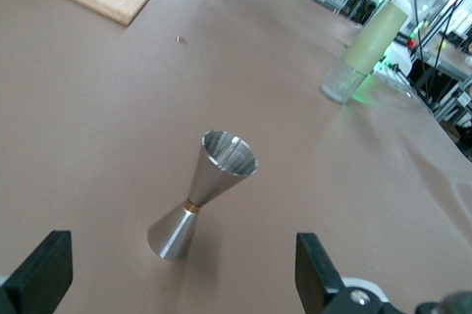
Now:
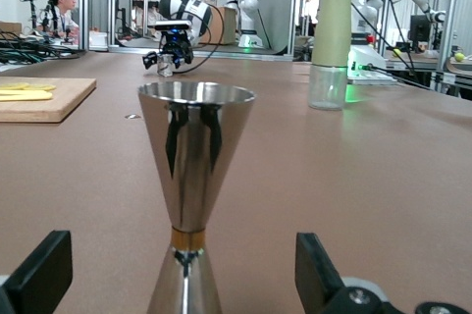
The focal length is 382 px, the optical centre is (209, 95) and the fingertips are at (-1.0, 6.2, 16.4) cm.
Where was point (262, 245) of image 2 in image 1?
[229, 204]
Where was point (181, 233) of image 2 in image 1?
[190, 203]
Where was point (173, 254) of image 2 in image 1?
[181, 209]
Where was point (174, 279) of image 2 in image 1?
[174, 221]
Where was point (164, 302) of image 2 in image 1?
[164, 229]
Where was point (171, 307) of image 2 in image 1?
[166, 232]
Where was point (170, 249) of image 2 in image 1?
[180, 206]
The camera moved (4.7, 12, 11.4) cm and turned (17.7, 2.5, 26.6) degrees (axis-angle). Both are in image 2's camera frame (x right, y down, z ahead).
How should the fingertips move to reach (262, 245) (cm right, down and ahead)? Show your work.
Same point in image 1: (229, 204)
Lens distortion: small
Corrected for the turn = (229, 204) rotated by (-17.7, -2.5, -26.6) degrees = (297, 322)
Shift in y = 322 - 245 = 77 px
Pixels from centre = 322 - 95 = 227 px
Depth = (focal length * move down - pixels from centre * move ahead) / shift = (382 * 12 - 227 * 11.4) / 77 = (4584 - 2587.8) / 77 = 1996.2 / 77 = 25.9 cm
Right of the camera = (x - centre x) * depth / focal length = (262 - 209) * 25.9 / 382 = 3.6 cm
Down from the camera = (y - centre y) * depth / focal length = (245 - 95) * 25.9 / 382 = 10.2 cm
From the fingertips = (right, down, depth) - fingertips = (3.6, 10.2, 25.9) - (-1.0, 6.2, 16.4) = (4.6, 4.0, 9.5) cm
Would the fingertips close on that exact spot? no
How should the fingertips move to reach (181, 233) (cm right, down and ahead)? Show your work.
Same point in image 1: (190, 203)
Lens distortion: small
Corrected for the turn = (190, 203) rotated by (-17.7, -2.5, -26.6) degrees = (258, 344)
Shift in y = 344 - 233 = 111 px
Pixels from centre = 344 - 95 = 249 px
Depth = (focal length * move down - pixels from centre * move ahead) / shift = (382 * 12 - 249 * 11.4) / 111 = (4584 - 2838.6) / 111 = 1745.4 / 111 = 15.7 cm
Right of the camera = (x - centre x) * depth / focal length = (181 - 209) * 15.7 / 382 = -1.2 cm
Down from the camera = (y - centre y) * depth / focal length = (233 - 95) * 15.7 / 382 = 5.7 cm
From the fingertips = (right, down, depth) - fingertips = (-1.2, 5.7, 15.7) - (-1.0, 6.2, 16.4) = (-0.2, -0.5, -0.7) cm
Would the fingertips close on that exact spot? yes
